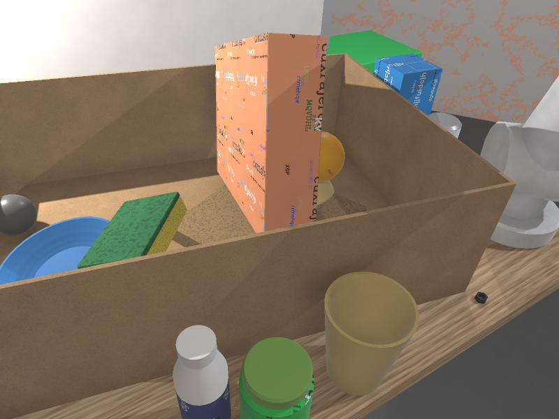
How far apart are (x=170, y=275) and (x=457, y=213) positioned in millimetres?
289

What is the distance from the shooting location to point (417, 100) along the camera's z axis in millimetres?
649

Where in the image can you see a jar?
(276, 380)

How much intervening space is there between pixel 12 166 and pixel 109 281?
0.44 m

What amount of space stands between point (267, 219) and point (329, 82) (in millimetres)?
415

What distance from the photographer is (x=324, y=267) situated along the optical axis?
41.7 cm

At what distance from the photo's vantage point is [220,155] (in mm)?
674

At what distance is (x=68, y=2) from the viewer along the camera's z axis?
749 mm

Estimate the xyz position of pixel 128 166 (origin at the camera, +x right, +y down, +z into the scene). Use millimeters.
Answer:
(-255, -73, 719)

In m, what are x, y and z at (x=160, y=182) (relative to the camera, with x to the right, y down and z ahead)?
(-0.196, -0.044, 0.698)

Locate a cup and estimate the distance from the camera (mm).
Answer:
(369, 321), 450 mm

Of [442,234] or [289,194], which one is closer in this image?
[289,194]

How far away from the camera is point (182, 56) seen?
91.3 centimetres

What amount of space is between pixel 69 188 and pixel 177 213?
306mm

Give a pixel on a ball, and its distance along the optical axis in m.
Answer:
(16, 215), 0.557 m

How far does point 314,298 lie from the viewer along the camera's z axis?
44.4cm

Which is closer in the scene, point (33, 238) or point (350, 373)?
point (350, 373)

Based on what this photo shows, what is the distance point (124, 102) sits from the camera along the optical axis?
0.65 m

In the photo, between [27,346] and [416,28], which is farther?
[416,28]

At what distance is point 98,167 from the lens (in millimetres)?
703

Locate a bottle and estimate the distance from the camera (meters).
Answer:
(201, 376), 0.323 meters
